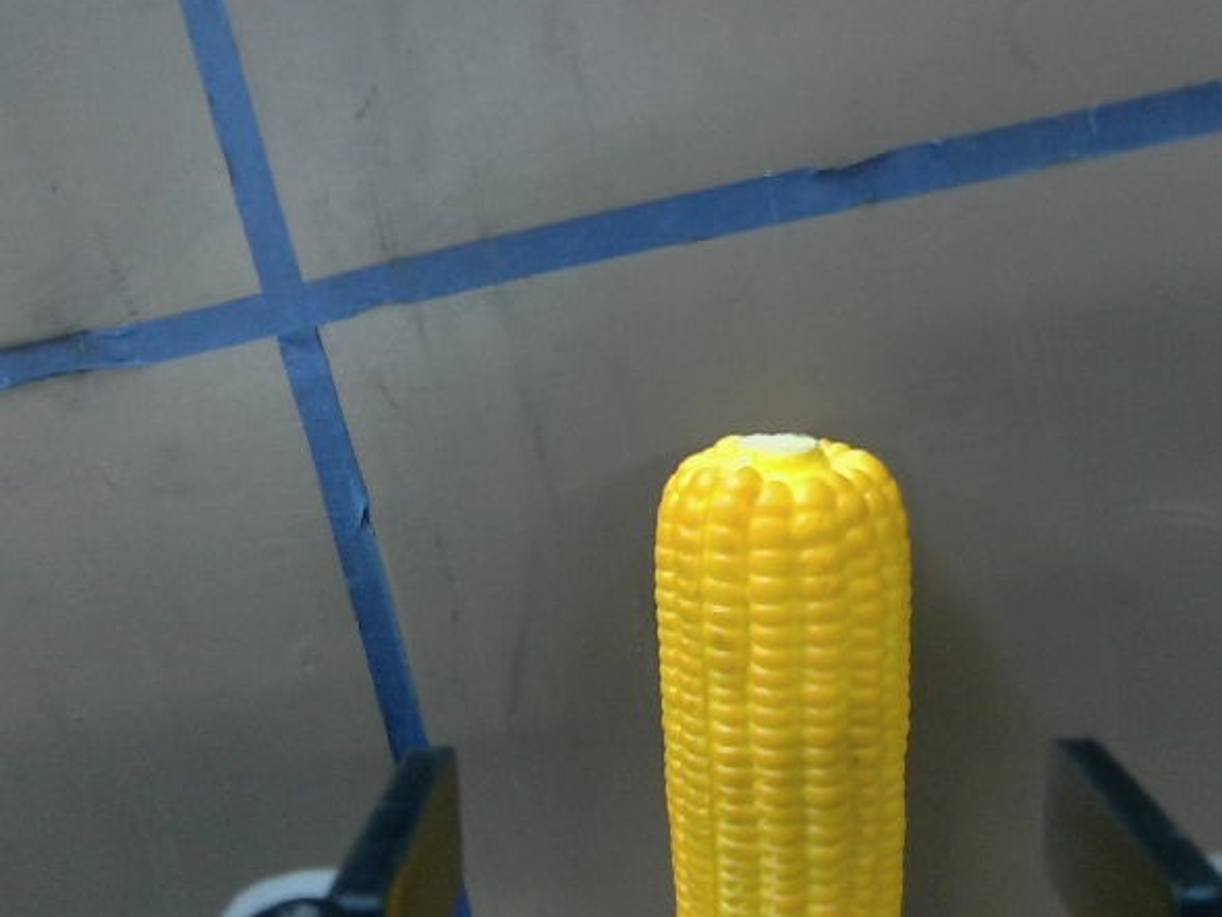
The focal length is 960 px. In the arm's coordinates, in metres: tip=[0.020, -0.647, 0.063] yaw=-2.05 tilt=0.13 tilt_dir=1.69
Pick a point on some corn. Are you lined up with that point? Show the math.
Corn: at (781, 542)
Where the gripper would land: (745, 727)
Error right in the picture ≈ 0.007 m
Error up in the picture ≈ 0.035 m
Picture right, in the arm's axes = (cos(yaw), sin(yaw)) = (cos(-2.05), sin(-2.05)) = (-0.461, -0.887)
Picture up, in the arm's axes = (-sin(yaw), cos(yaw)) = (0.887, -0.461)
Move = error right * picture right + error up * picture up = 0.007 * (-0.461, -0.887) + 0.035 * (0.887, -0.461) = (0.028, -0.022) m
Target = tip + move = (0.020, -0.647) + (0.028, -0.022) = (0.048, -0.669) m
Distance to move = sqrt(0.028^2 + (-0.022)^2) = 0.036 m
Lined up (within 0.02 m)? 0.036 >= 0.02, so no
